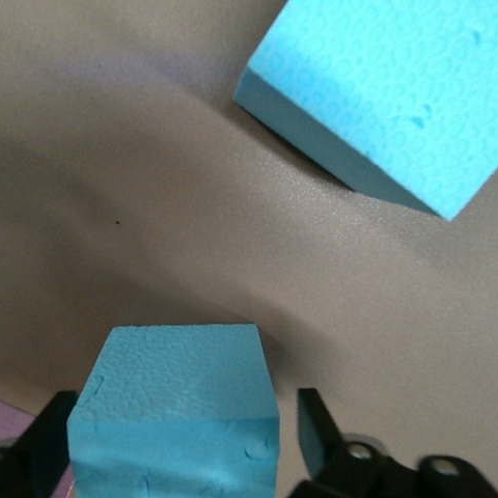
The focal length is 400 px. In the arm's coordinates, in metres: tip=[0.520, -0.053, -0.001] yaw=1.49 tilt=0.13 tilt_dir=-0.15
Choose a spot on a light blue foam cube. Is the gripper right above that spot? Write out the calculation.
Light blue foam cube: pixel (176, 415)
Spot straight below the gripper: (189, 389)
Error right in the image ≈ 0.001 m
Error up in the image ≈ 0.029 m (as if seen from straight overhead; perspective puts the point's pixel below the landing spot)
Image right, in the arm's axes = (cos(yaw), sin(yaw)) = (cos(1.49), sin(1.49)) = (0.081, 0.997)
Image up, in the arm's axes = (-sin(yaw), cos(yaw)) = (-0.997, 0.081)
Move = error right · image right + error up · image up = 0.001 · (0.081, 0.997) + 0.029 · (-0.997, 0.081) = (-0.029, 0.003) m
New position = tip + move = (0.520, -0.053) + (-0.029, 0.003) = (0.491, -0.050) m
Distance to move = √((-0.029)² + 0.003²) = 0.029 m
Lined up (within 0.02 m)? 0.029 ≥ 0.02, so no
